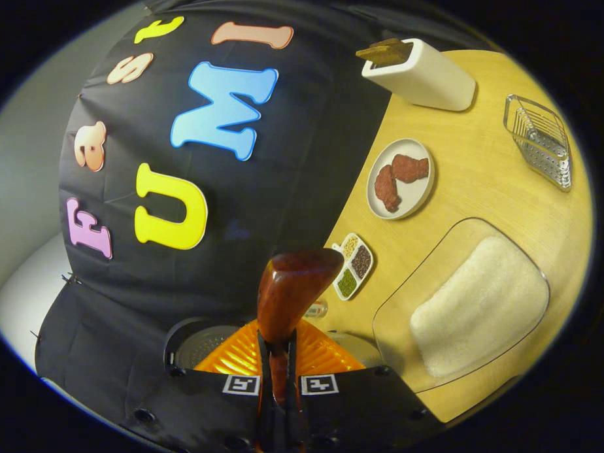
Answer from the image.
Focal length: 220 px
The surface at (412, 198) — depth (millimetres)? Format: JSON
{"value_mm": 395}
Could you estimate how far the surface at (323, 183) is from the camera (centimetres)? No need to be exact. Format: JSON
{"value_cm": 70}
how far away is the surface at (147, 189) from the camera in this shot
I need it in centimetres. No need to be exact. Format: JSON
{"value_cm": 65}
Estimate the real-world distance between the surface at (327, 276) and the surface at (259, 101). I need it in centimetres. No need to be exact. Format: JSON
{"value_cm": 70}
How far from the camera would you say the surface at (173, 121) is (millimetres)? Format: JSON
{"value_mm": 554}
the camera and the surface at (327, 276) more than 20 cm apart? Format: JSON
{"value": false}
